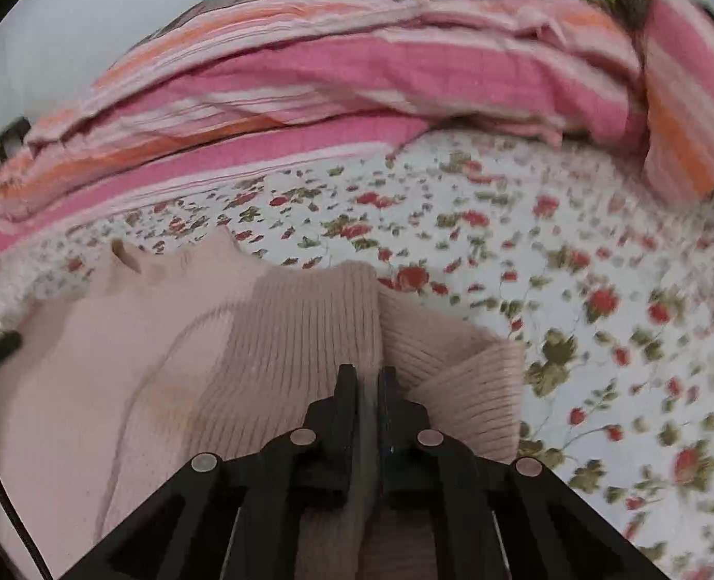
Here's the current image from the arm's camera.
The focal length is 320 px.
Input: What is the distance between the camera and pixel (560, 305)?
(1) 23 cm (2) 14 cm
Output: (2) 14 cm
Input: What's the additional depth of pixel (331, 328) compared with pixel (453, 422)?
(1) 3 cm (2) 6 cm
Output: (1) 3 cm
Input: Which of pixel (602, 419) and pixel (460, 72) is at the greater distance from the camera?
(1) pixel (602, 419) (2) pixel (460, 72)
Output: (2) pixel (460, 72)
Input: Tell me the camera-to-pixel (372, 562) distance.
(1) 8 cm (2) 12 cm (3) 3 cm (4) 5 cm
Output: (1) 8 cm
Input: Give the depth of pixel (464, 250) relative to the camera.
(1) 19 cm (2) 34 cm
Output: (1) 19 cm
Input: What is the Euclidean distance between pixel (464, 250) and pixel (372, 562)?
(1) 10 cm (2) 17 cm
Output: (2) 17 cm
